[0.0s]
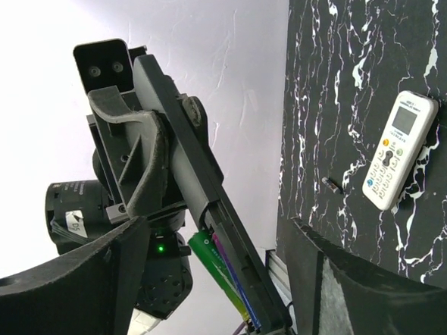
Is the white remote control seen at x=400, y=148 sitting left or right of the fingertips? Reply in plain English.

right

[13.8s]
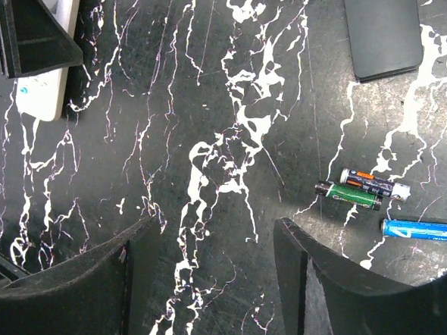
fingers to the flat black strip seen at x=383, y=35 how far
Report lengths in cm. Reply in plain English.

15.9 cm.

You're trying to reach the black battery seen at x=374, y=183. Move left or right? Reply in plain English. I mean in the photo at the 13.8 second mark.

Looks like right.

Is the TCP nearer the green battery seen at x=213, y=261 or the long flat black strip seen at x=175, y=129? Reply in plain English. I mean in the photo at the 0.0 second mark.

Looks like the green battery.

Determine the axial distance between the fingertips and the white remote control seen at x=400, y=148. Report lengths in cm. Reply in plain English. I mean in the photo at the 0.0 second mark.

17.2 cm more.

